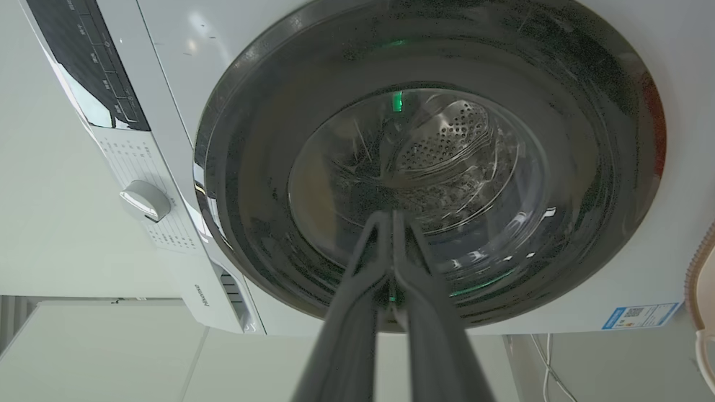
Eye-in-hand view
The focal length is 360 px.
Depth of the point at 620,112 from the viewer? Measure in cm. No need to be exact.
30 cm
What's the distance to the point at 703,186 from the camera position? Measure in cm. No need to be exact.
39 cm
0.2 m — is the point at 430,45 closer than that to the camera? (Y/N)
N
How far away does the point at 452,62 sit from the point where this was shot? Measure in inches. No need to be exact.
11 in
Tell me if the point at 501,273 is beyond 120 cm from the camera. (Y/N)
N
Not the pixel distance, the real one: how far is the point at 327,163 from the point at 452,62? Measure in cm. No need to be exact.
18 cm
